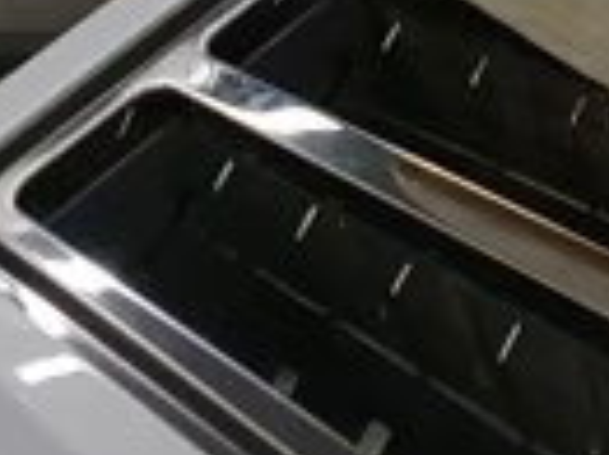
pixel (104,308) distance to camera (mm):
240
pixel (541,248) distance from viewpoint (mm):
217
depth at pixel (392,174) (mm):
239
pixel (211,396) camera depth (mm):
218
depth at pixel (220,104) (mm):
268
